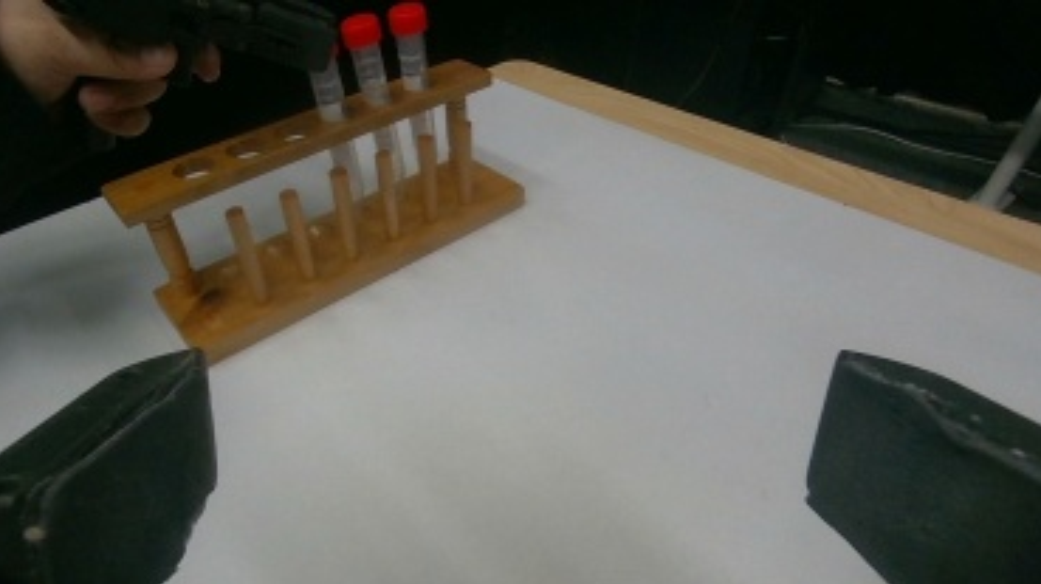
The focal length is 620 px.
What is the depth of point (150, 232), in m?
0.323
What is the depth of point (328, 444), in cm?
29.1
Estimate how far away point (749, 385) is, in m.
0.303
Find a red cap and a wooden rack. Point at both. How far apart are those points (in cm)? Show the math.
Red cap: at (362, 35), depth ≈ 33.6 cm
Wooden rack: at (229, 303), depth ≈ 34.9 cm
Offset in the image plane ≈ 16.6 cm
Depth offset = 34.9 - 33.6 = 1.3 cm
Straight-line distance = √(offset in the image plane² + depth offset²) = √(16.6² + 1.3²) = 16.7 cm
